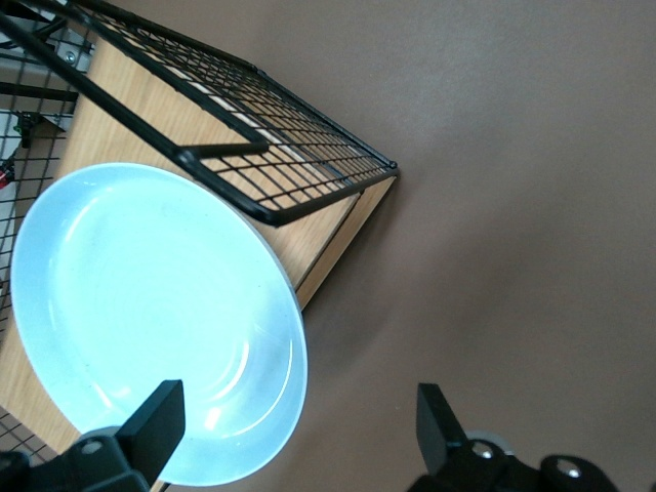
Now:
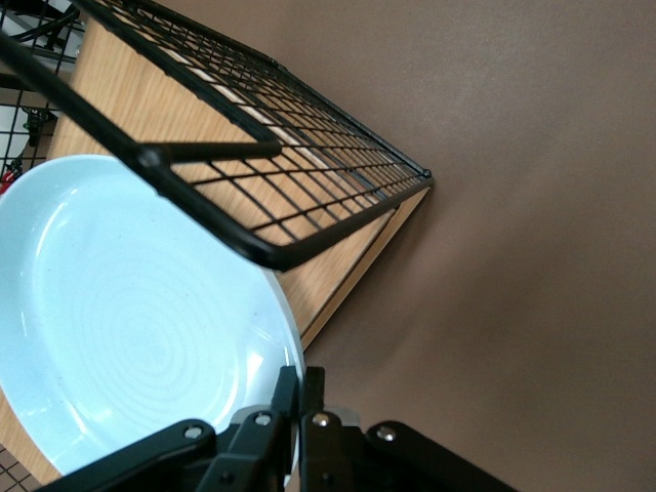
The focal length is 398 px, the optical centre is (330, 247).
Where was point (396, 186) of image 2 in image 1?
[362, 175]
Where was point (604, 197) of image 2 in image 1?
[543, 181]
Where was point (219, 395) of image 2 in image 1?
[220, 355]
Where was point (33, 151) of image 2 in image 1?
[26, 152]
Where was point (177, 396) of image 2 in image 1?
[183, 359]
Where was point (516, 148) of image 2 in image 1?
[468, 140]
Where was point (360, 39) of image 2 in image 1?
[330, 46]
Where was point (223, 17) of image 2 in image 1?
[206, 26]
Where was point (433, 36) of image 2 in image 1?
[394, 43]
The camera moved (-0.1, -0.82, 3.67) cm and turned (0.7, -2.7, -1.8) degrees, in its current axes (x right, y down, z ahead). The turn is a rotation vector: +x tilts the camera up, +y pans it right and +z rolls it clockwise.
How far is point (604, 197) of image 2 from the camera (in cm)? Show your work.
In image 1: (543, 181)
Lens distortion: small
With the camera's turn undone = (543, 181) rotated by (-0.7, 2.7, 1.8) degrees = (569, 191)
Shift in x = 569 - 604 = -35 px
Pixels from centre = 569 - 330 = 239 px
Depth = (focal length * move right - pixels from centre * move ahead) / shift = (398 * (-0.1) - 239 * 3.67) / (-35) = (-39.8 - 877.13) / (-35) = -916.93 / (-35) = 26.2 cm
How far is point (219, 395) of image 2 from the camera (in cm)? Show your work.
In image 1: (220, 355)
Lens distortion: small
With the camera's turn undone = (220, 355) rotated by (-0.7, 2.7, 1.8) degrees = (236, 356)
Shift in y = 356 - 395 = -39 px
Pixels from centre = 356 - 247 = 109 px
Depth = (focal length * move down - pixels from centre * move ahead) / shift = (398 * (-0.82) - 109 * 3.67) / (-39) = (-326.36 - 400.03) / (-39) = -726.39 / (-39) = 18.6 cm
